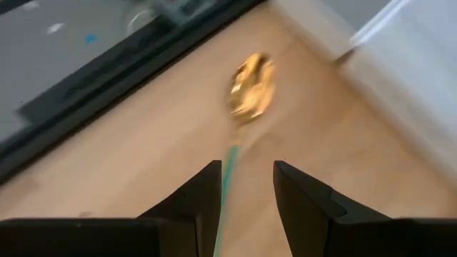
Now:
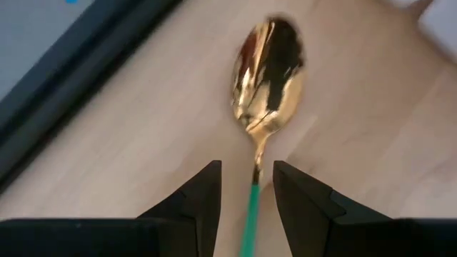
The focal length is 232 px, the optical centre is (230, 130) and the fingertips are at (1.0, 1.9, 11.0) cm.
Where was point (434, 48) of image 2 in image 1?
[351, 89]
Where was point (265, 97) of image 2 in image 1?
[249, 95]
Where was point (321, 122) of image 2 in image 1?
[283, 117]
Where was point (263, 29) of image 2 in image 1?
[251, 58]
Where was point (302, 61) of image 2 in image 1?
[273, 81]
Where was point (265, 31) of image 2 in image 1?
[252, 58]
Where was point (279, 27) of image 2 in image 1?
[262, 59]
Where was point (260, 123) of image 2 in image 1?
[244, 110]
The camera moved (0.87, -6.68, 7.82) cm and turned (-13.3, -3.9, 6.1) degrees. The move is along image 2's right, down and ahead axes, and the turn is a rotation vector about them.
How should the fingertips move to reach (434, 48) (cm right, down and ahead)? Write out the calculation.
Match in image 1: (351, 89)
Lens distortion: small
With the camera's turn undone = (351, 89) rotated by (13.3, 3.9, -6.1) degrees = (374, 11)
Shift in x = 374 - 434 = -60 px
Pixels from centre = 374 - 230 = 144 px
Depth = (focal length × move right - pixels from centre × move ahead) / shift = (232 × 0.87 - 144 × 7.82) / (-60) = (201.84 - 1126.08) / (-60) = -924.24 / (-60) = 15.4 cm
Right of the camera ≈ 13.7 cm
Down from the camera ≈ -5.5 cm
From the fingertips = (right, down, depth) - fingertips = (13.7, -5.5, 15.4) - (1.0, 1.9, 11.0) = (12.7, -7.4, 4.4) cm
If I closed now, would that point be between the fingertips? no
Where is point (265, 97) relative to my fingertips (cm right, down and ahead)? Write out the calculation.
Match in image 1: (249, 95)
Lens distortion: small
With the camera's turn undone = (249, 95) rotated by (13.3, 3.9, -6.1) degrees = (260, 33)
Shift in y = 33 - 97 = -64 px
Pixels from centre = 33 - 130 = -97 px
Depth = (focal length × move down - pixels from centre × move ahead) / shift = (232 × (-6.68) - (-97) × 7.82) / (-64) = (-1549.76 - (-758.54)) / (-64) = -791.22 / (-64) = 12.4 cm
Right of the camera = (x - centre x) × depth / focal length = (265 - 230) × 12.4 / 232 = 1.9 cm
Down from the camera = (y - centre y) × depth / focal length = (97 - 130) × 12.4 / 232 = -1.8 cm
From the fingertips = (right, down, depth) - fingertips = (1.9, -1.8, 12.4) - (1.0, 1.9, 11.0) = (0.9, -3.7, 1.4) cm
If I closed now, would that point be between the fingertips? no
